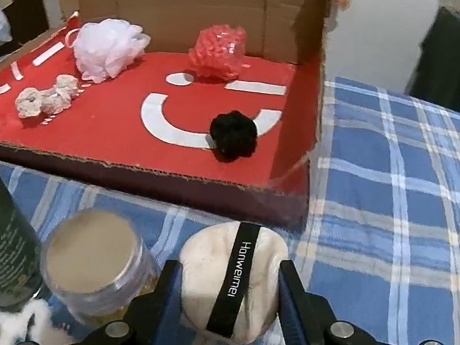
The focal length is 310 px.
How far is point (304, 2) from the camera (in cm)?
30.7
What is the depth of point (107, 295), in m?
0.094
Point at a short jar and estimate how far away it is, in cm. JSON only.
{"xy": [95, 268], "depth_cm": 9.6}
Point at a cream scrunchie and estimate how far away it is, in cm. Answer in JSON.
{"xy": [47, 100], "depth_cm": 28.4}
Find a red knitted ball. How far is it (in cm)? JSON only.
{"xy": [220, 52], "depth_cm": 30.5}
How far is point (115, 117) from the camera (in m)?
0.290
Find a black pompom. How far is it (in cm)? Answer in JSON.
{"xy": [233, 136], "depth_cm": 22.8}
